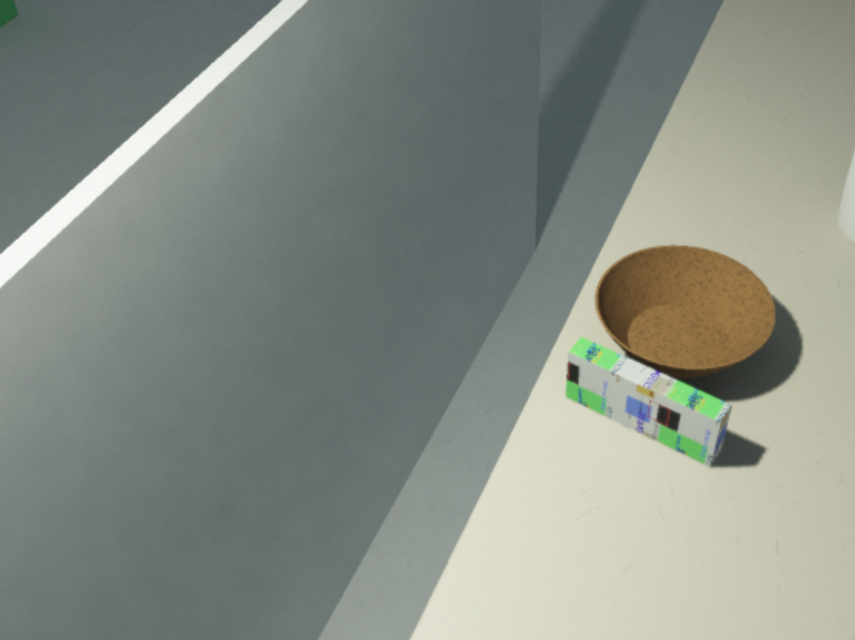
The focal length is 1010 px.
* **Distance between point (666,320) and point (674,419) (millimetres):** 125
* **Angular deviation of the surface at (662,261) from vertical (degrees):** 32
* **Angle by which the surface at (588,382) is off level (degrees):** 90
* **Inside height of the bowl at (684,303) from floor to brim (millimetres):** 36
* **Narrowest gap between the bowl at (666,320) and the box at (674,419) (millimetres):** 13
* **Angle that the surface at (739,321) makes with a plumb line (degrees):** 37
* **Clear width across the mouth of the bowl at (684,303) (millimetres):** 124
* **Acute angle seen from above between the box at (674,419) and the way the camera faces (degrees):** 50
